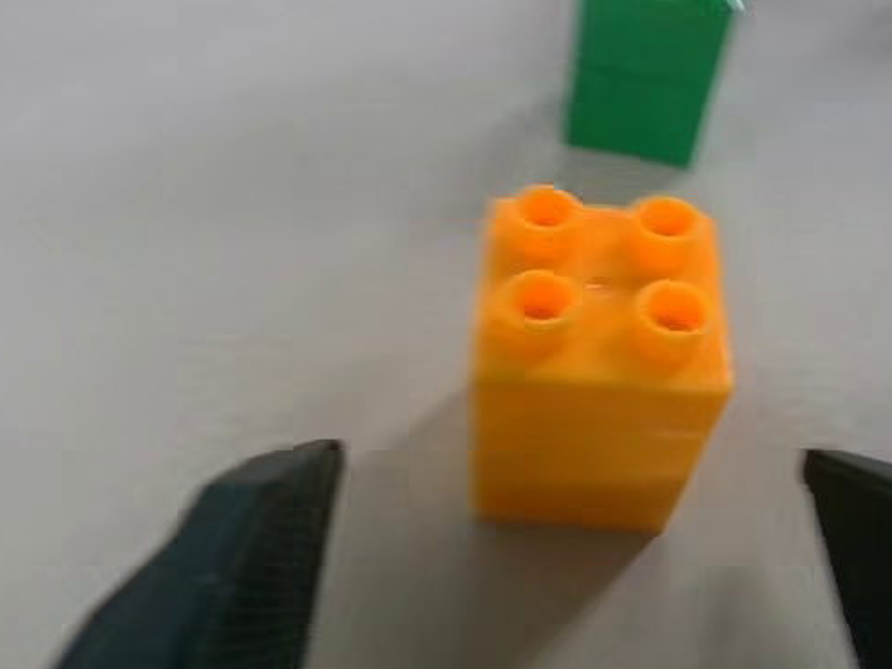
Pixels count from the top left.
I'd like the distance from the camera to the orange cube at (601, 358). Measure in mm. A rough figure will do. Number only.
87
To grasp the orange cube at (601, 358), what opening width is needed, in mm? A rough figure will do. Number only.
31
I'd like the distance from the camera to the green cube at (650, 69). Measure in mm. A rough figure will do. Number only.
151
